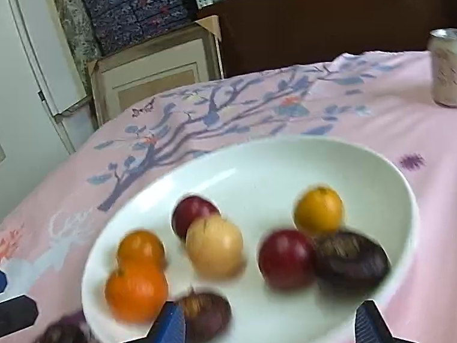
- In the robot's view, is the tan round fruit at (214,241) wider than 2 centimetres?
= yep
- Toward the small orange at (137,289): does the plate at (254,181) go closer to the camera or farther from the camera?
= closer
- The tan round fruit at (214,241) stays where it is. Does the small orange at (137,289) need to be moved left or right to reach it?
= right
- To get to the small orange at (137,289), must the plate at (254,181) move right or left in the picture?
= left
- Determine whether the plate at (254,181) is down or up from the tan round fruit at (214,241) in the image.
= up
